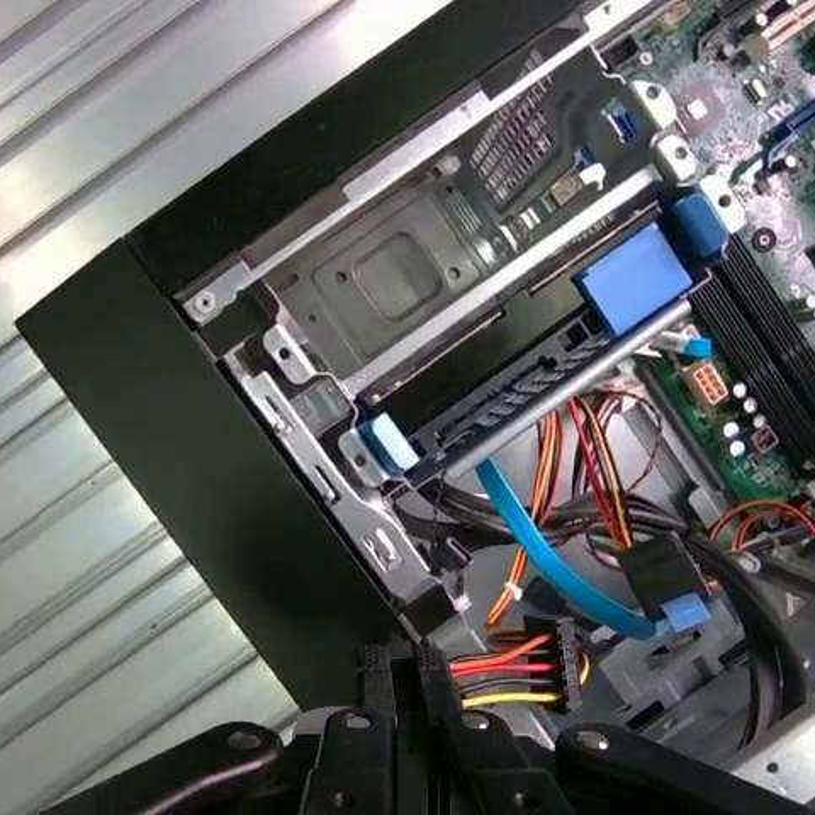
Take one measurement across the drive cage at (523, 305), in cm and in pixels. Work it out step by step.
Actual size ≈ 13.7 cm
Edges: (298, 467), (700, 180)
Size in the image = sqrt((700 - 298)^2 + (467 - 180)^2) = 494 px
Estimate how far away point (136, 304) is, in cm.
16.8
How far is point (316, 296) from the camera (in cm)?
33.7
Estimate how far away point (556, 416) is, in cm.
27.9
